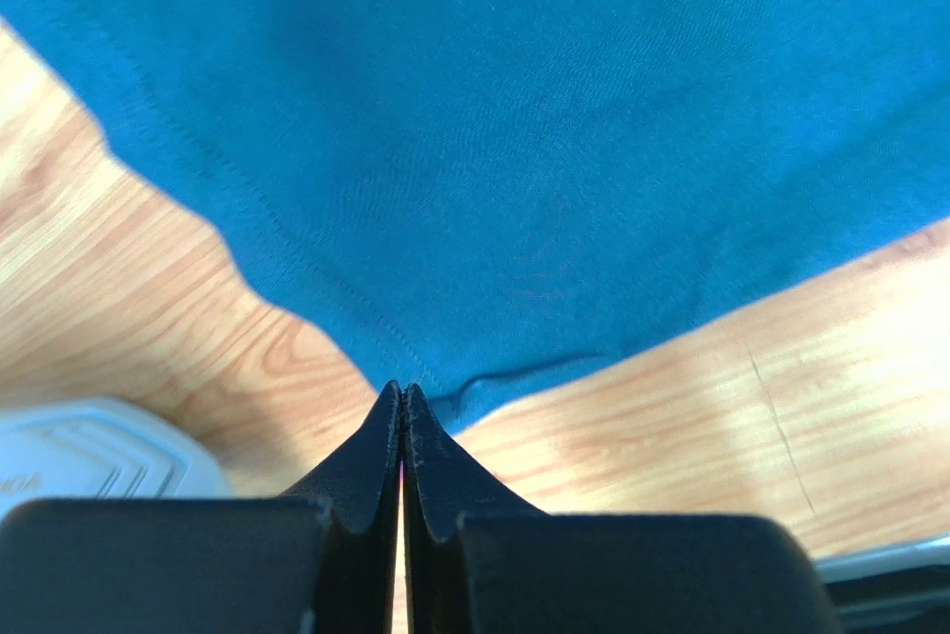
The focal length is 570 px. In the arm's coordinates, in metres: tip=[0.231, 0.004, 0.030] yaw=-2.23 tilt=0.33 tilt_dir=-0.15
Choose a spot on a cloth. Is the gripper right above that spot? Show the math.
Cloth: at (508, 181)
Where the gripper would land: (417, 341)
Gap right in the picture ≈ 0.021 m
Gap up in the picture ≈ 0.051 m
Picture right, in the arm's axes = (cos(yaw), sin(yaw)) = (cos(-2.23), sin(-2.23)) = (-0.612, -0.790)
Picture up, in the arm's axes = (-sin(yaw), cos(yaw)) = (0.790, -0.612)
Move = gap right × picture right + gap up × picture up = 0.021 × (-0.612, -0.790) + 0.051 × (0.790, -0.612) = (0.027, -0.048) m
New position = tip + move = (0.231, 0.004) + (0.027, -0.048) = (0.258, -0.044) m
Distance to move = √(0.027² + (-0.048)²) = 0.055 m
Lined up (within 0.02 m)? 0.055 ≥ 0.02, so no
